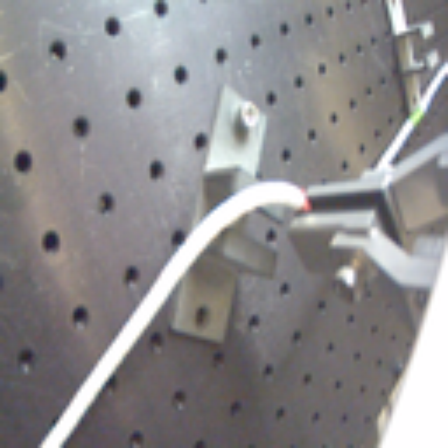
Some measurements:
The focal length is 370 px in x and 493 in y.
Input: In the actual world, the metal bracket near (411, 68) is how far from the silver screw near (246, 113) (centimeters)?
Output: 18.5 cm
